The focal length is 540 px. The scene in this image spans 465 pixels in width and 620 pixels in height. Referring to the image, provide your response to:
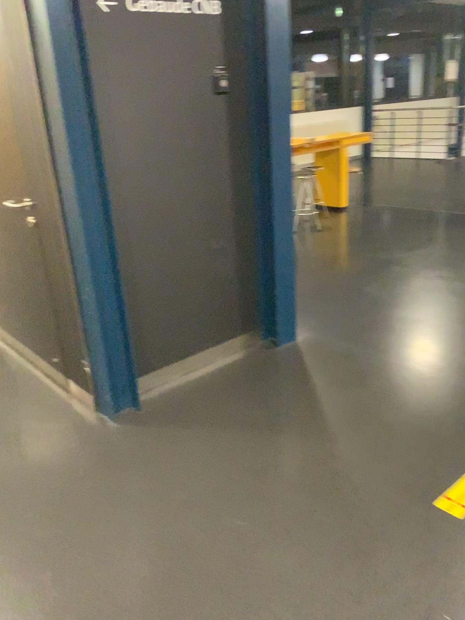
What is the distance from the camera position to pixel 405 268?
14.7 feet

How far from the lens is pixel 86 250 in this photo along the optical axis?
94.0 inches

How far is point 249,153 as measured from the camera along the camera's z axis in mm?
2904

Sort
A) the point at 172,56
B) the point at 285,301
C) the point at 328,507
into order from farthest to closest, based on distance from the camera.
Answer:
1. the point at 285,301
2. the point at 172,56
3. the point at 328,507

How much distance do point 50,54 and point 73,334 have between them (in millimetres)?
1329

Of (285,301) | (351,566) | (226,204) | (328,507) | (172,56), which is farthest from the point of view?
(285,301)

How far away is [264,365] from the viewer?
3063 mm

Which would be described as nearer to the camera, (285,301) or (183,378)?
(183,378)

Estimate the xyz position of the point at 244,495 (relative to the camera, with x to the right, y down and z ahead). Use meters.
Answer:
(0.05, 0.71, 2.08)

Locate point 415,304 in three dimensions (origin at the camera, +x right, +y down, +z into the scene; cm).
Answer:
(126, -4, 375)

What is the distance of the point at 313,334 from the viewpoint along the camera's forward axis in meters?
3.40

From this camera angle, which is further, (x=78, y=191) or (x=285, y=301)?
(x=285, y=301)

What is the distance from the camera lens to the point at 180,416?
8.64 feet

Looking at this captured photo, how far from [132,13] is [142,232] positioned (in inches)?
37.1

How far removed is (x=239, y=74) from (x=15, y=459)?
2.13 metres

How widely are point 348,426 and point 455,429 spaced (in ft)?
1.52

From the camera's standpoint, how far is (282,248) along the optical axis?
10.0ft

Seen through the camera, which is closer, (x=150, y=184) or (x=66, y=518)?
(x=66, y=518)

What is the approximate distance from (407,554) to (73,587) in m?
1.08

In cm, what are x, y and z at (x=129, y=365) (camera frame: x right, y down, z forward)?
(-49, 27, 262)

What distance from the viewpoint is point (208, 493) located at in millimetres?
2111

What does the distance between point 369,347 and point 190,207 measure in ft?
4.36

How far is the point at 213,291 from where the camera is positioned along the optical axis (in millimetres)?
2989
